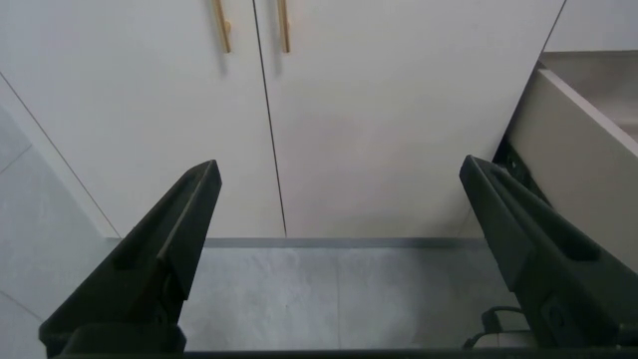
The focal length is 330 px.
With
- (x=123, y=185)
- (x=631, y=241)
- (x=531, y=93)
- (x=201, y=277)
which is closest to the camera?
(x=631, y=241)

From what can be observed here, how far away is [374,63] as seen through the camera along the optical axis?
1.529ft

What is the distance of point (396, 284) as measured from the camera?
0.761 meters

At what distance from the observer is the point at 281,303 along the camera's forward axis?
0.727 metres

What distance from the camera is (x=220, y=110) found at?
0.513 meters

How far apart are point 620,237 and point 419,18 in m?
0.362

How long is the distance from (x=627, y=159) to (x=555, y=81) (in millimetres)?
165

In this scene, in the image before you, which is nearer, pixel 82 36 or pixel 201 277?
pixel 82 36

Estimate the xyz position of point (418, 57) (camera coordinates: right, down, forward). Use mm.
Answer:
(144, -178, 460)

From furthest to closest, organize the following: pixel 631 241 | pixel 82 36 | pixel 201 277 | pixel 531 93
pixel 201 277 > pixel 531 93 > pixel 82 36 > pixel 631 241

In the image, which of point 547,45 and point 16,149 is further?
point 16,149

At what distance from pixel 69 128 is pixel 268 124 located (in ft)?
1.085

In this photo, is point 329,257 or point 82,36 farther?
point 329,257

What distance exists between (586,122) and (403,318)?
498 mm

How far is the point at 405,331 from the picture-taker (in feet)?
2.234

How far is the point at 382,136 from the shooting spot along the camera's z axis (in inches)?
21.76

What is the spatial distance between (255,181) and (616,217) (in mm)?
532

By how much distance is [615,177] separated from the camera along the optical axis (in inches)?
14.94

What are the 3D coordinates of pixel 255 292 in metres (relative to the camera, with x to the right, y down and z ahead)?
(-0.140, 0.252, 0.746)

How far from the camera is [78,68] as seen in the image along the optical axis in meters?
0.465

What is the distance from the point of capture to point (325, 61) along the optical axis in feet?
1.518

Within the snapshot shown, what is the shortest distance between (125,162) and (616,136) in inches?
28.59

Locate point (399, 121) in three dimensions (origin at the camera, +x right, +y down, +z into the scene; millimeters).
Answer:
(135, -101, 533)
